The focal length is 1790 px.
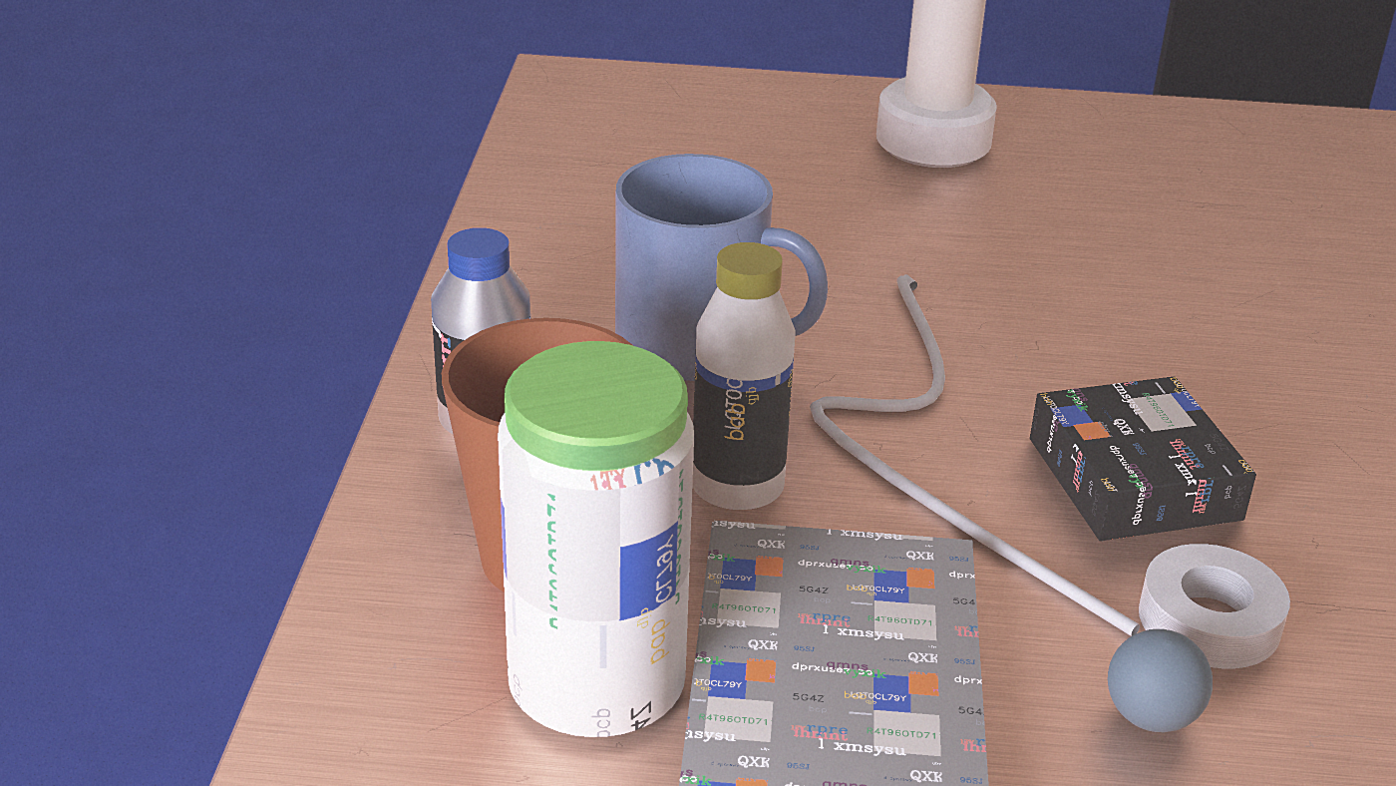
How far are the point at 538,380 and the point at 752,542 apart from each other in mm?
179

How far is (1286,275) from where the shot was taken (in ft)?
3.524

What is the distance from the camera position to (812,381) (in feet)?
3.167

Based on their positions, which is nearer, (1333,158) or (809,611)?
(809,611)

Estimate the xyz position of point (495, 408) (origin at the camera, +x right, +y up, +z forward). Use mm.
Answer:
(-93, -7, 820)

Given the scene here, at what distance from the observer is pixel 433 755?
731 millimetres

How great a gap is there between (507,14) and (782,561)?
97.83 inches

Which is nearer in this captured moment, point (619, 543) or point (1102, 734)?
point (619, 543)

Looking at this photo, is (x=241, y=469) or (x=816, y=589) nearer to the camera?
(x=816, y=589)

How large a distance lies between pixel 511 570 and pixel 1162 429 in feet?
1.168

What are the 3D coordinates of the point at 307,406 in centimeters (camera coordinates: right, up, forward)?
(-47.0, -1.6, 215.2)

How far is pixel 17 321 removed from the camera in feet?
7.502

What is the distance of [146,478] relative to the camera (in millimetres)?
2026

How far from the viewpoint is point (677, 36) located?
10.161ft

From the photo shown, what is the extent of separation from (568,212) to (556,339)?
309 mm

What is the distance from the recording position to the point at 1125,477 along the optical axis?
852 millimetres

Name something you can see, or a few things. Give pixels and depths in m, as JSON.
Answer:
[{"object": "jar", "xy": [596, 536], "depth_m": 0.674}]

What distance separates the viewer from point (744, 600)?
0.790 metres
